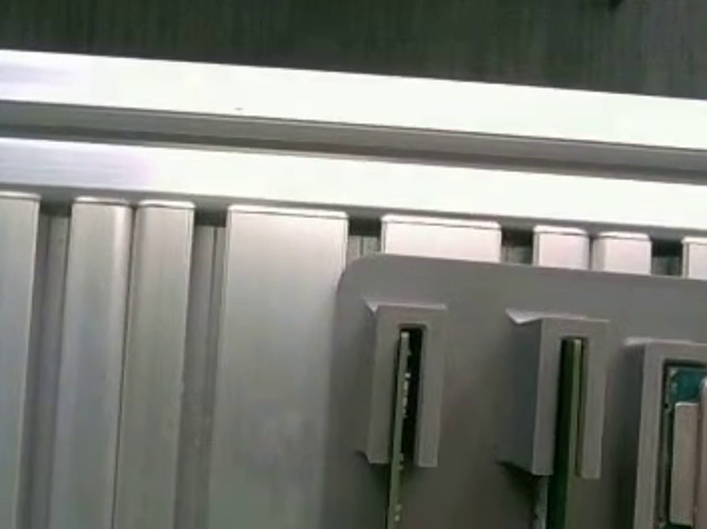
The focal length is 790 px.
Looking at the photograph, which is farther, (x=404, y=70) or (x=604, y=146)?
(x=404, y=70)

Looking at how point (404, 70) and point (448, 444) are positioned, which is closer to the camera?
point (448, 444)

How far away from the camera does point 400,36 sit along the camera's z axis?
3.609ft

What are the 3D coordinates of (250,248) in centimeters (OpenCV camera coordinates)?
(-2.6, -0.4, 20.4)

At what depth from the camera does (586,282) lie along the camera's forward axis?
20.1 cm

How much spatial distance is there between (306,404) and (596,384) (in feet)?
0.231

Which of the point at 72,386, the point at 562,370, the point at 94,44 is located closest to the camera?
the point at 562,370

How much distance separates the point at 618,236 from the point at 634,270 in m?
0.010

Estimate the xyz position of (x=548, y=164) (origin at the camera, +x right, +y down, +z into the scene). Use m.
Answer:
(0.052, -0.027, 0.217)

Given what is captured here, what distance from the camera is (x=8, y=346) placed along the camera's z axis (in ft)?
0.650

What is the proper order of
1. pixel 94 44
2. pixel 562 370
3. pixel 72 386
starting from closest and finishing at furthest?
1. pixel 562 370
2. pixel 72 386
3. pixel 94 44

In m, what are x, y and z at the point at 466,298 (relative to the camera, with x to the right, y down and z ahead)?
(0.028, 0.009, 0.198)

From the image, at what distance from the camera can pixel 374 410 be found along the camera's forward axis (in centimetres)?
17.8

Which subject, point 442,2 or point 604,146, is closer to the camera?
point 604,146

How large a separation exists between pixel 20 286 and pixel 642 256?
0.161 metres

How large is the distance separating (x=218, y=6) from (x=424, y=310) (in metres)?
1.000

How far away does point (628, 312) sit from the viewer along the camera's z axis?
199 mm

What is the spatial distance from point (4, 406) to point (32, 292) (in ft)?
0.098

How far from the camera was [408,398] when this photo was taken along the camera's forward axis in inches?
6.96

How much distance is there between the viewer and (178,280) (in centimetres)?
20.3

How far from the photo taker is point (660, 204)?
0.212m

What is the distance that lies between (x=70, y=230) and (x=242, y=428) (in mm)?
68

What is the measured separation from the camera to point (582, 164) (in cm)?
21.6
